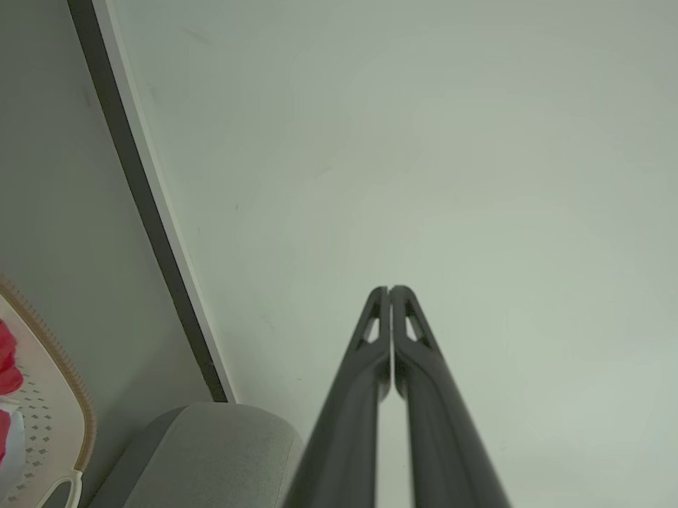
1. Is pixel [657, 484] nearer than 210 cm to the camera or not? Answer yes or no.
yes
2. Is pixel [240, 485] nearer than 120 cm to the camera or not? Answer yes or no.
yes
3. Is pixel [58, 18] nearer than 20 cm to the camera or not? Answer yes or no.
no
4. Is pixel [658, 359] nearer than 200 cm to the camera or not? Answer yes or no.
yes
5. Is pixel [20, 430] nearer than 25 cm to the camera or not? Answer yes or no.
no
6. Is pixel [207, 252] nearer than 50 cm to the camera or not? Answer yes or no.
no
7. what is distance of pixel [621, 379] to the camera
around 75.9 cm
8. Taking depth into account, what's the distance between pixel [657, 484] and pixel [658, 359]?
around 63.4 cm
